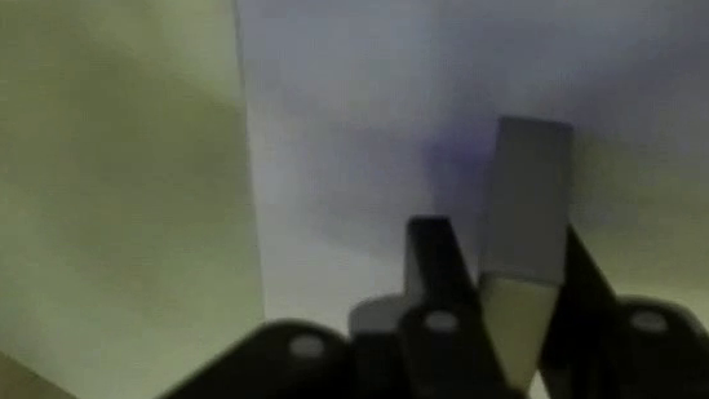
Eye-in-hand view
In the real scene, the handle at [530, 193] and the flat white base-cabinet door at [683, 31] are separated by 3 centimeters, point to point.
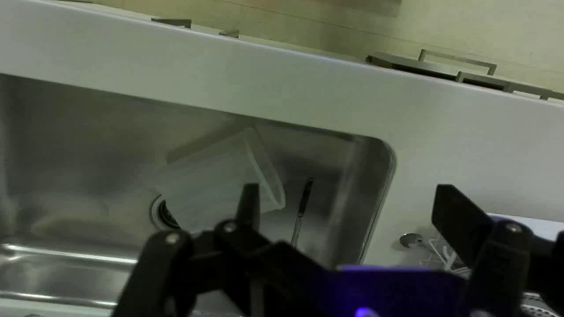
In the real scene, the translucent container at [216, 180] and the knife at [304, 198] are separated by 21 centimeters, point to point.
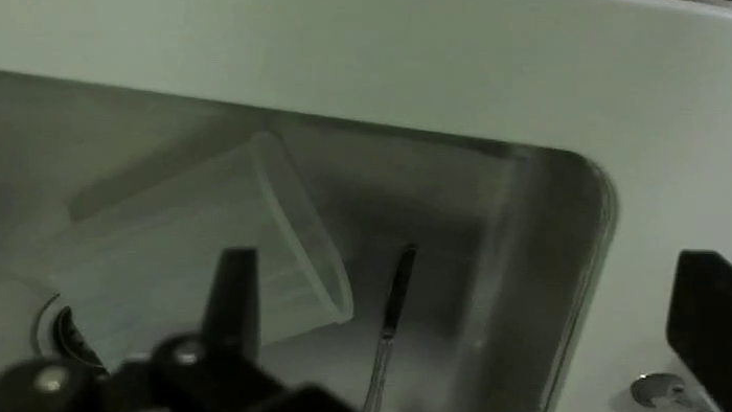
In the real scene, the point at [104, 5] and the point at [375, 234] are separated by 33 centimeters, point to point.
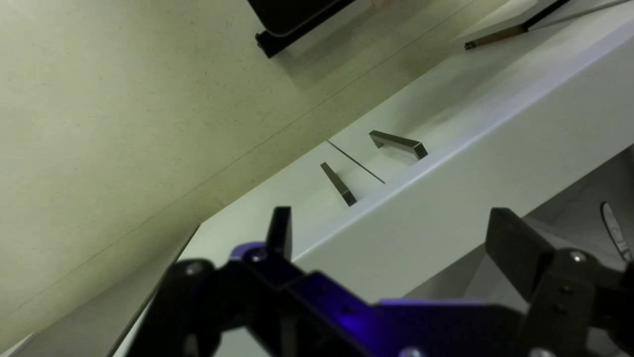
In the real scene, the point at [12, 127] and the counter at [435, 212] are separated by 131 centimeters, point to point.
